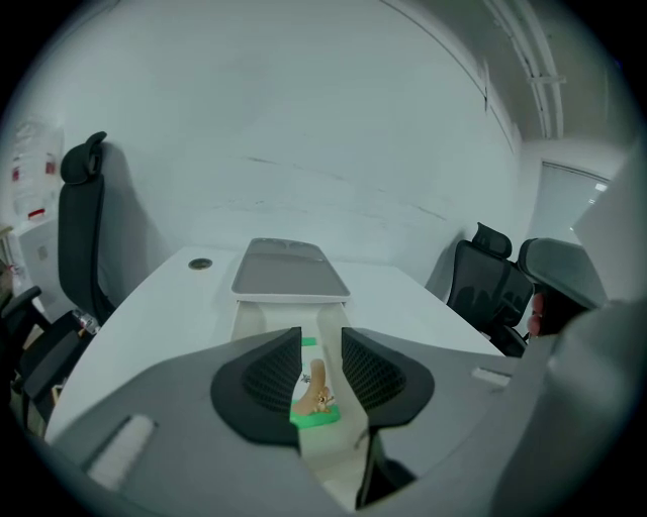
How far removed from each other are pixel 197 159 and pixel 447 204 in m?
1.13

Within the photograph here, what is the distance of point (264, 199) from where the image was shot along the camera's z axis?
18.06 inches

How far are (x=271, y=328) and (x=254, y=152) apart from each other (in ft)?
1.58

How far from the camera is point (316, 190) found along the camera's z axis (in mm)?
495

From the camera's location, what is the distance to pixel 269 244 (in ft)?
1.26

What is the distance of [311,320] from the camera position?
27.9cm

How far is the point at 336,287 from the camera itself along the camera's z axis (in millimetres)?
276

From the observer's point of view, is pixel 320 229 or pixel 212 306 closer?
pixel 212 306

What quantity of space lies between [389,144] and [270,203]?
1.653 ft

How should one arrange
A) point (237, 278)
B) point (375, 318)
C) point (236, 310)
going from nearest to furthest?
point (236, 310) → point (237, 278) → point (375, 318)

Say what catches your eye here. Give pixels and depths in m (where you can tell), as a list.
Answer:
- bandage box [315, 401]
- cream box wall [253, 317]: 0.237 m

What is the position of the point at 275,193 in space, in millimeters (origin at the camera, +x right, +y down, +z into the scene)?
(-156, -204, 462)

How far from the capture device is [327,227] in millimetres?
560

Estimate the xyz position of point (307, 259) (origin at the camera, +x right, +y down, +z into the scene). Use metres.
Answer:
(-0.038, 0.007, 0.365)

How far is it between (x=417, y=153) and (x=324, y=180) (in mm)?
448

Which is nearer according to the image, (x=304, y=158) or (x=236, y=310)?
(x=236, y=310)

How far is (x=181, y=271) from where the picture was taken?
0.31 m

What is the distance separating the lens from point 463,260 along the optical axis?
2.439 feet
